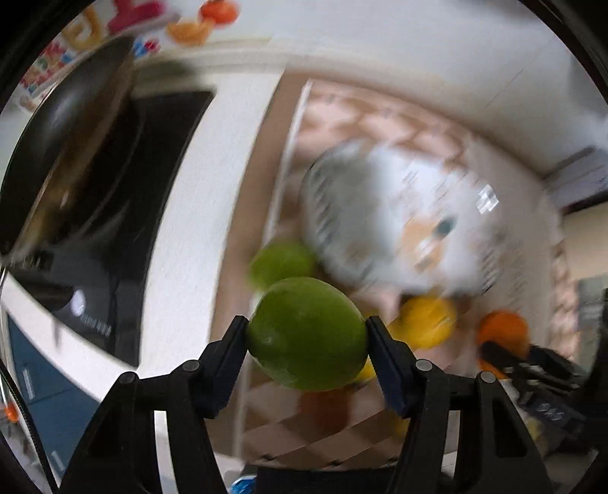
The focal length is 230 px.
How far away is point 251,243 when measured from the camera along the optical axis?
244 millimetres

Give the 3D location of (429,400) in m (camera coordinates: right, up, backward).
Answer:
(0.034, -0.039, -0.048)

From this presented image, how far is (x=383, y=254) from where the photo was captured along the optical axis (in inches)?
9.55

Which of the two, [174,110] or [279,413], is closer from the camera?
[279,413]

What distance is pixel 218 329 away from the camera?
0.748 feet

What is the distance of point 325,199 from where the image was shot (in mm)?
245

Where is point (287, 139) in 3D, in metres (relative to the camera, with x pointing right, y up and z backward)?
(-0.022, 0.148, -0.265)

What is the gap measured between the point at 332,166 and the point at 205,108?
21.2 cm

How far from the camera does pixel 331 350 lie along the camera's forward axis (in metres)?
0.083

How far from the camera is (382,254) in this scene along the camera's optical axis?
24.2 centimetres

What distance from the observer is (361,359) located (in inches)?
3.54

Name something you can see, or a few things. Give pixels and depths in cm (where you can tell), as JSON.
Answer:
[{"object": "orange", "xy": [502, 331]}, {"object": "black stovetop", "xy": [125, 213], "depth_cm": 23.3}, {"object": "yellow lemon", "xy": [428, 321], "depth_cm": 19.1}, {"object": "dark pan", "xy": [72, 125]}, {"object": "white patterned plate", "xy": [399, 224], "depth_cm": 25.2}]

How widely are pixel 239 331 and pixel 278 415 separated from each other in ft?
0.618

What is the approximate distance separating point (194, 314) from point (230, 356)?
0.175 meters

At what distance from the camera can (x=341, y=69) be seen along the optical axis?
0.274m

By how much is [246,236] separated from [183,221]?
80mm

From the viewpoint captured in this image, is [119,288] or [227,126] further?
[227,126]

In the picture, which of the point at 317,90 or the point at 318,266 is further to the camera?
the point at 317,90
